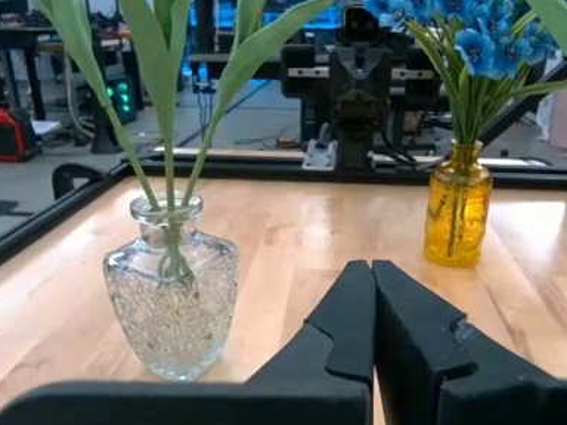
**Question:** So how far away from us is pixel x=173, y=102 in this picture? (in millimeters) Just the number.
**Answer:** 263

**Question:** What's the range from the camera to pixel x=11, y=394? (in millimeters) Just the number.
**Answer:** 339

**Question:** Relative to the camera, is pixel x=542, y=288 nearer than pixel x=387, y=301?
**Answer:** No.

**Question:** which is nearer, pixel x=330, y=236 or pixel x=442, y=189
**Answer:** pixel x=442, y=189

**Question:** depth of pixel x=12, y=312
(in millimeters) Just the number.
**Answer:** 432

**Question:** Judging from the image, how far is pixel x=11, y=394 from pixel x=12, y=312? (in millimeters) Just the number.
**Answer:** 112

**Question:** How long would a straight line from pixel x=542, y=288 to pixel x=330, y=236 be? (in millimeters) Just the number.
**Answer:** 237

